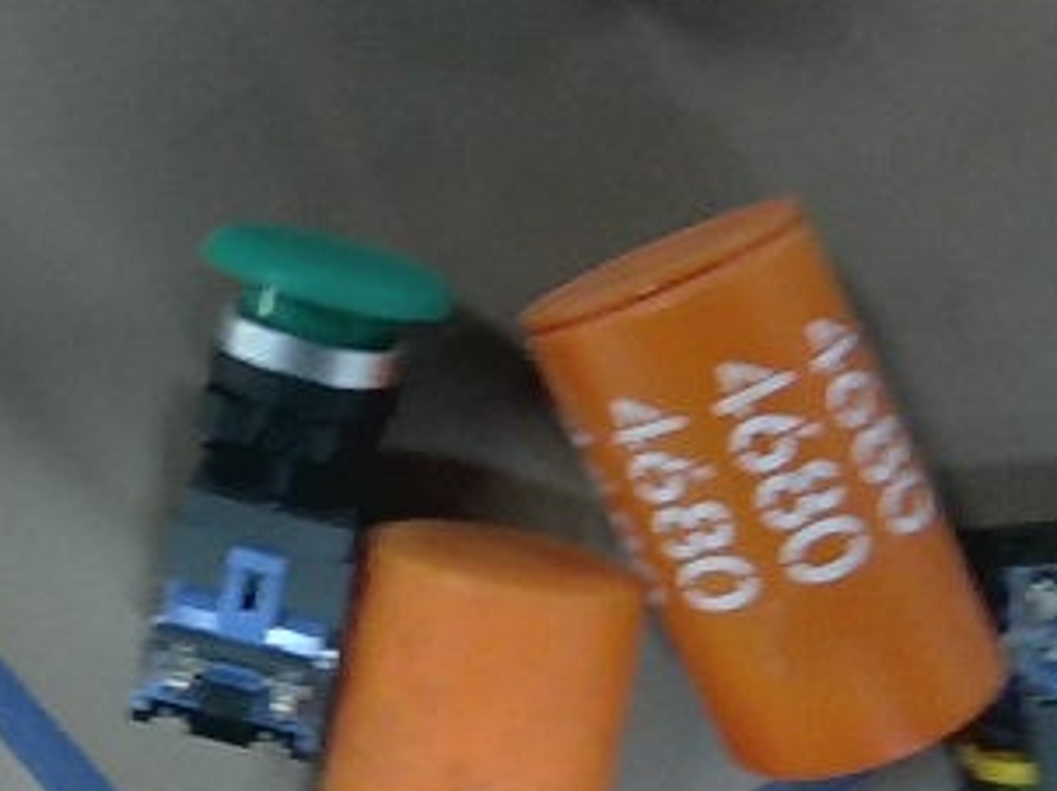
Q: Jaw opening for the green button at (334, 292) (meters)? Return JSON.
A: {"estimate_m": 0.015}
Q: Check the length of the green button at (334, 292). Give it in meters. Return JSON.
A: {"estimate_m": 0.036}
